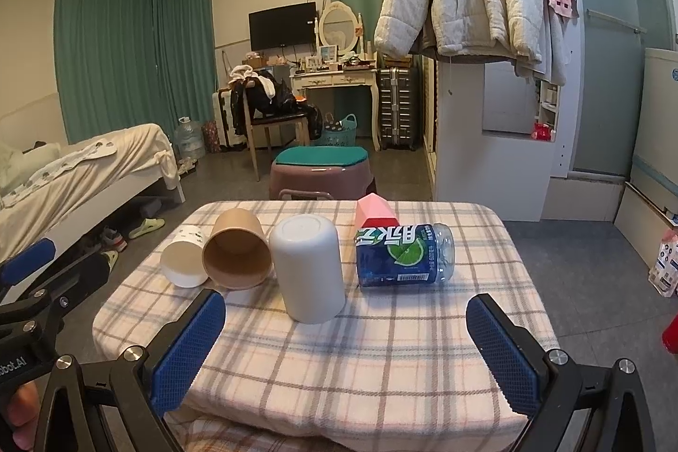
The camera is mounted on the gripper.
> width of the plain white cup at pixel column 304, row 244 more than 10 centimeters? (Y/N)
N
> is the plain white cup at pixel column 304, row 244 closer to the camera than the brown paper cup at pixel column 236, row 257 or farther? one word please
closer
